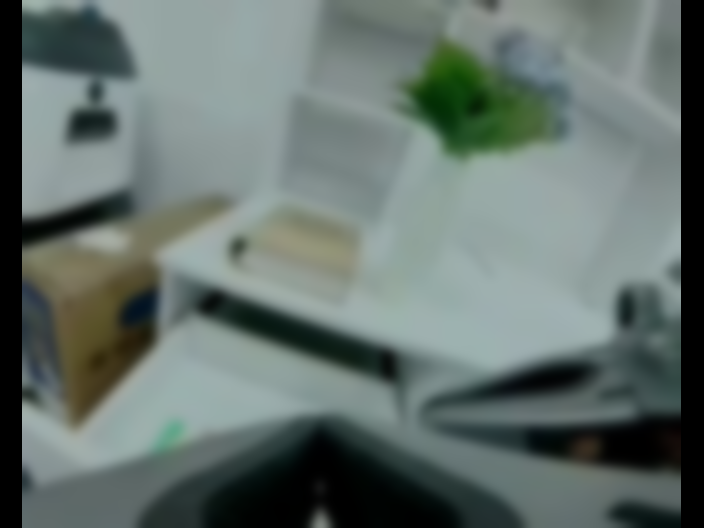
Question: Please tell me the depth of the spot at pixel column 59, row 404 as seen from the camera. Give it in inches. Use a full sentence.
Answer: Seen from the camera, the spot at pixel column 59, row 404 lies at a depth of 17 inches.

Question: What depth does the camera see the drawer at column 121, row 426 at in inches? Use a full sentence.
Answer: Looking through the camera, the drawer at column 121, row 426 is about 12 inches away.

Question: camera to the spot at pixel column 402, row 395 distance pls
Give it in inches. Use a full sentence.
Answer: The depth of the spot at pixel column 402, row 395 is 19 inches.

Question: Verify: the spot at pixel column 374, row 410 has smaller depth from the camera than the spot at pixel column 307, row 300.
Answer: No

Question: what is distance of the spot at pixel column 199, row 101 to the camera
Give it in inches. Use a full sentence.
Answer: The spot at pixel column 199, row 101 sits 33 inches from the camera.

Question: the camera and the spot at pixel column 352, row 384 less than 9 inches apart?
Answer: No

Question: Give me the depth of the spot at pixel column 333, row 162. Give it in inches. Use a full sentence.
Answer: The range from the camera to the spot at pixel column 333, row 162 is 35 inches.

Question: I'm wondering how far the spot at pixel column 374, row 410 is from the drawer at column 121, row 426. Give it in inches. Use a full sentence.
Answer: The spot at pixel column 374, row 410 lies at a distance from the drawer at column 121, row 426 of about 14 inches.

